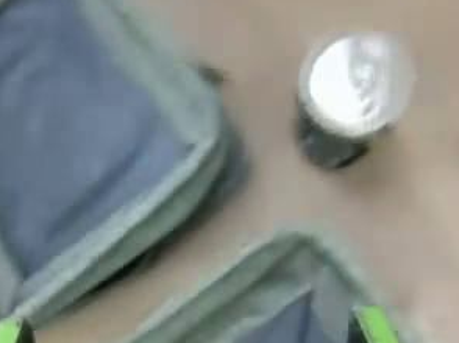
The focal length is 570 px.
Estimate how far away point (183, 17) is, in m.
0.45
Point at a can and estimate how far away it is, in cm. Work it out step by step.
Position in the image: (355, 84)
Opposite edges: (310, 57), (386, 130)
Apparent span = √((386 − 310)² + (130 − 57)²) = 105 px
Real span ≈ 5.4 cm
Depth = focal length × real span ÷ apparent span = 570 × 5.4 ÷ 105 = 29.3 cm
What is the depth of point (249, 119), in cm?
41.4
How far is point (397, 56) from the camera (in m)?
0.27
